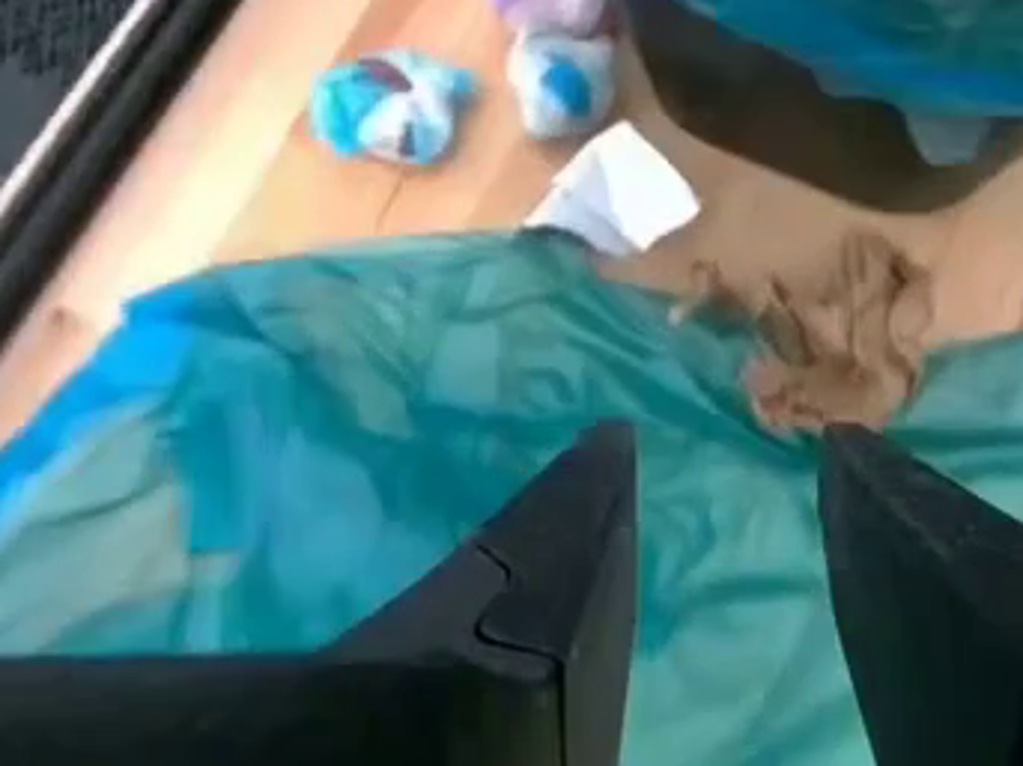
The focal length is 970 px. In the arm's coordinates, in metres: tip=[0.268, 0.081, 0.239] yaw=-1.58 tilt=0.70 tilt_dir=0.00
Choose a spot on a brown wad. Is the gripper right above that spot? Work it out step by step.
Brown wad: at (839, 341)
Spot straight below the gripper: (691, 594)
Offset right in the image ≈ 0.053 m
Offset up in the image ≈ 0.085 m
Image right, in the arm's axes = (cos(yaw), sin(yaw)) = (cos(-1.58), sin(-1.58)) = (-0.009, -1.000)
Image up, in the arm's axes = (-sin(yaw), cos(yaw)) = (1.000, -0.009)
Move = offset right × image right + offset up × image up = 0.053 × (-0.009, -1.000) + 0.085 × (1.000, -0.009) = (0.085, -0.054) m
Goal = tip + move = (0.268, 0.081) + (0.085, -0.054) = (0.353, 0.027) m
Distance to move = √(0.085² + (-0.054)²) = 0.101 m
Lined up (within 0.02 m)? 0.101 ≥ 0.02, so no
